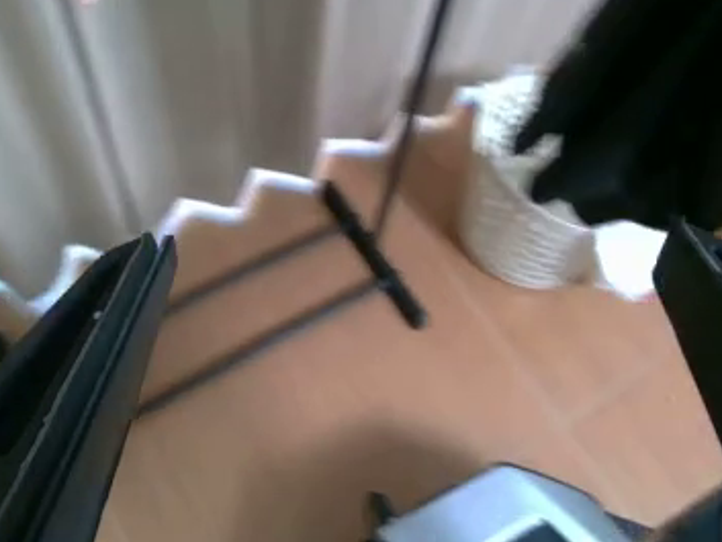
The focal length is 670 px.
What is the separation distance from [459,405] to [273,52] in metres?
0.76

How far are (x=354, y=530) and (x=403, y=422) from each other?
223 mm

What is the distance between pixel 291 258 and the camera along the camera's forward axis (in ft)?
4.71

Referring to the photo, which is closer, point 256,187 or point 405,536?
point 405,536

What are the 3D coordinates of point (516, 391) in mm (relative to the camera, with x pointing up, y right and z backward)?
(-243, 313, -1351)

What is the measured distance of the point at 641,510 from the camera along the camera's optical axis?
1.26 m

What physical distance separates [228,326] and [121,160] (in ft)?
1.31

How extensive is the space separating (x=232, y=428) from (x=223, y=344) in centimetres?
16.9

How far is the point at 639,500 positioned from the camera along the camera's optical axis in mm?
1272

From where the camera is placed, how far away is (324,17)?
3.676 ft

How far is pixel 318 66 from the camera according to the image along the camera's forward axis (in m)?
1.22

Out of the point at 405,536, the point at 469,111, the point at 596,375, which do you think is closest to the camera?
the point at 405,536

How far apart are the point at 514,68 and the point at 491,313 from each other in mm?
678

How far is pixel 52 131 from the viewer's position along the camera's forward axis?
1031 mm

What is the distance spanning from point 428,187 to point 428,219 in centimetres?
9.0

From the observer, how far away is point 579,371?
1.39 m

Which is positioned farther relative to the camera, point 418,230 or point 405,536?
point 418,230

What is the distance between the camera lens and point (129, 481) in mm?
1187

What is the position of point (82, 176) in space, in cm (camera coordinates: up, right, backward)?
(15.9, -46.9, -112.8)

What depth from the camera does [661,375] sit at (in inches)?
55.26

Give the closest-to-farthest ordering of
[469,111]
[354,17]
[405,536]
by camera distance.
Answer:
[405,536] → [354,17] → [469,111]

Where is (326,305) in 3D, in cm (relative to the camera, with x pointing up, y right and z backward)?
(-7.0, -7.3, -138.6)

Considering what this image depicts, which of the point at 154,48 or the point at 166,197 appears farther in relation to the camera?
the point at 166,197
